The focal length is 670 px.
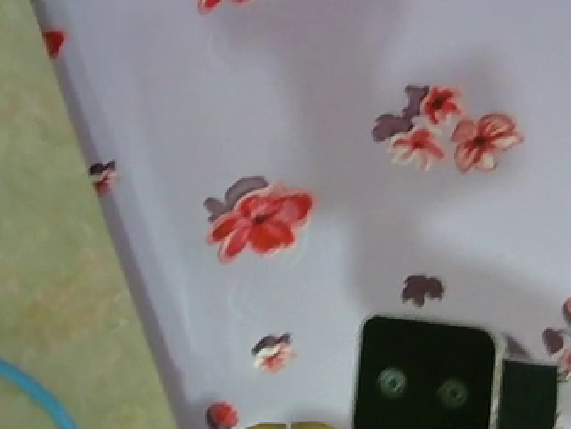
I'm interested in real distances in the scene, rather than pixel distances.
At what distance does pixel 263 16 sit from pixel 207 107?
117 millimetres

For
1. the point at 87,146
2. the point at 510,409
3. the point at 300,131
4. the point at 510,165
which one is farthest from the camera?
the point at 87,146

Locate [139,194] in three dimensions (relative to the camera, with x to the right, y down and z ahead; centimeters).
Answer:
(-16.2, -2.3, 73.9)

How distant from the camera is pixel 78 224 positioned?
2.013ft

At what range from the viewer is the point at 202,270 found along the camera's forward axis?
71.8 cm

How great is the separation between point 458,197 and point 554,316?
14.7cm

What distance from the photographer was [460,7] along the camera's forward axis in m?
0.686

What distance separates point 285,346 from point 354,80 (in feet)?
0.944

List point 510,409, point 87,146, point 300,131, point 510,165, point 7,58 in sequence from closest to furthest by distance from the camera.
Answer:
1. point 510,409
2. point 7,58
3. point 510,165
4. point 300,131
5. point 87,146

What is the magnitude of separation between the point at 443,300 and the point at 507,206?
4.48 inches

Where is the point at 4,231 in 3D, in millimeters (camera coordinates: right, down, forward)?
(-209, 13, 493)

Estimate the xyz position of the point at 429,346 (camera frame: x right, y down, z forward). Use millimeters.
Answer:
(43, 39, 198)

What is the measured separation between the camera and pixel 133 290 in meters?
0.730

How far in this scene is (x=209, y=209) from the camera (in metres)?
0.722

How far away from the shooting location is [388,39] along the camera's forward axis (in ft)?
2.291

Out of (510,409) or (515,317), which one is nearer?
(510,409)

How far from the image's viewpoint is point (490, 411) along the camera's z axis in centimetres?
19.0

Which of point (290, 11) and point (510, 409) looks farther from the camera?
point (290, 11)

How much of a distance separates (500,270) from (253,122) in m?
0.298

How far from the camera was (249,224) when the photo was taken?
712 millimetres

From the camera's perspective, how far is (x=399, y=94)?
692 millimetres

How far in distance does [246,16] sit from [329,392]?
1.352ft
